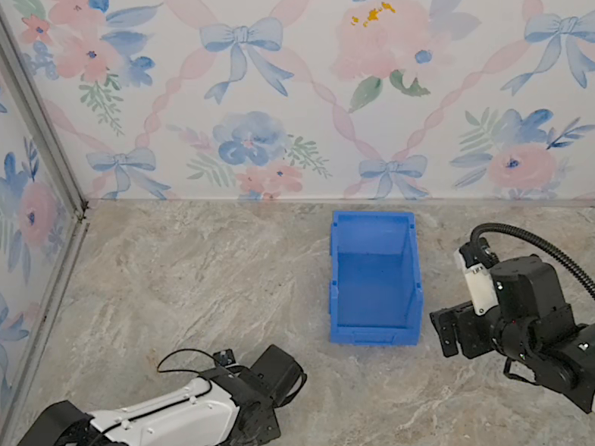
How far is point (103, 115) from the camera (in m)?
1.095
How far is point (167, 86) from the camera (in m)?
1.041
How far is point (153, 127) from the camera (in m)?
1.118
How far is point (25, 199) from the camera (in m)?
1.064
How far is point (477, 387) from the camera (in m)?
0.963
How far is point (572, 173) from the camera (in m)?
1.195
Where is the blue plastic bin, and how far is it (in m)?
(365, 246), 1.109 m
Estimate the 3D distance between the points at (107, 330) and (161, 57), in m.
0.499
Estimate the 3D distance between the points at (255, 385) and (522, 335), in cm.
33.0
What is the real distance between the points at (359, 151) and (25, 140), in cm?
64.6
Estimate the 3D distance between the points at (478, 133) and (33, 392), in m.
0.946
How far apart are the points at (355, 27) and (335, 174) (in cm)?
32.8
